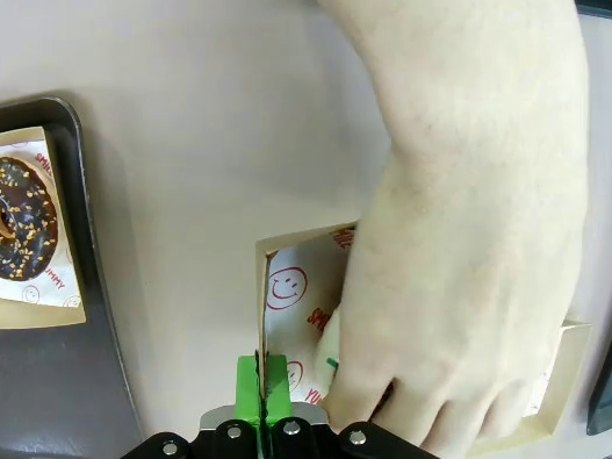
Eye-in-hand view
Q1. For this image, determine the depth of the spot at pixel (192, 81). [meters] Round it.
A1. 0.28 metres.

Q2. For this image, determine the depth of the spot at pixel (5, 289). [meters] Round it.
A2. 0.28 metres.

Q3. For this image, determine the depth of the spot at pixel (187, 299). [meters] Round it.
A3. 0.32 metres.

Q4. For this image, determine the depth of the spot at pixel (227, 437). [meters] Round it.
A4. 0.09 metres.

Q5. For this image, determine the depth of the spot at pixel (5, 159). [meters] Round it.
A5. 0.24 metres.

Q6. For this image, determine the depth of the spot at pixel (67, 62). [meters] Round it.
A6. 0.26 metres.

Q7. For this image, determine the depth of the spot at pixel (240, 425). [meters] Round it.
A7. 0.10 metres.

